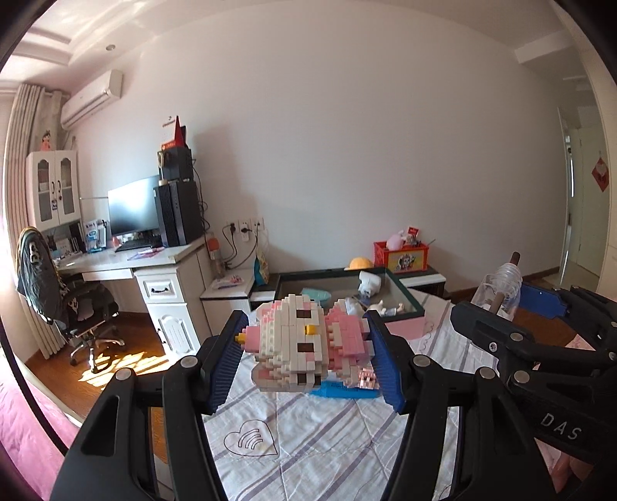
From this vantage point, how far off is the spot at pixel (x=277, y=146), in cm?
Approx. 140.7 cm.
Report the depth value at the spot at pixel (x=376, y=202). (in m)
Approx. 1.503 m.
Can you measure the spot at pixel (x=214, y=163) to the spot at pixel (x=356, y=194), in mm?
Approx. 956 mm.
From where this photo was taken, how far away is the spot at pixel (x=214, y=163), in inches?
Approx. 56.0 in.
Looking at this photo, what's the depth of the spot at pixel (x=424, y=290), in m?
Approx. 1.289 m.
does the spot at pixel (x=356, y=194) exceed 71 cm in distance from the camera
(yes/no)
Yes.
